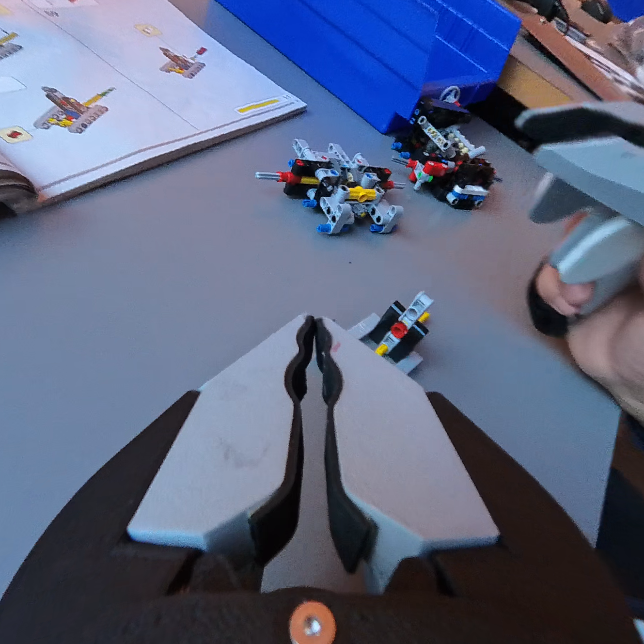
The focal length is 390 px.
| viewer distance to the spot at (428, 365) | 237 mm |
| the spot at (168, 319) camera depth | 193 mm |
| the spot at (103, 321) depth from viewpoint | 180 mm |
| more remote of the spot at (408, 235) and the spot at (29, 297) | the spot at (408, 235) |
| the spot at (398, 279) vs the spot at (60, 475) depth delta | 141 mm |
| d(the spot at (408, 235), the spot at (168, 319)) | 201 mm |
